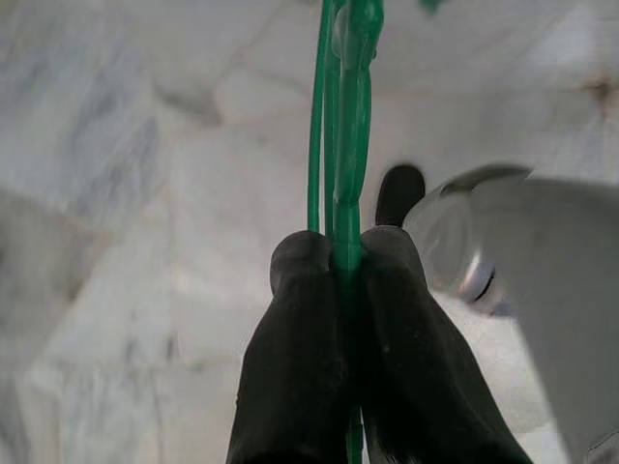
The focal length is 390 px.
Prompt: Give me the depth of the surface at 524,111. No need to be exact.
Response: 0.58 metres

Prompt: What's the distance to the surface at 172,121 from the camera position? No need to be exact.
Response: 0.61 metres

Prompt: What distance separates the surface at 183,264 from the surface at 524,111? No need to be exact.
Response: 0.59 metres

Prompt: Camera distance of the surface at 403,120? No need to be exact.
Response: 0.59 metres

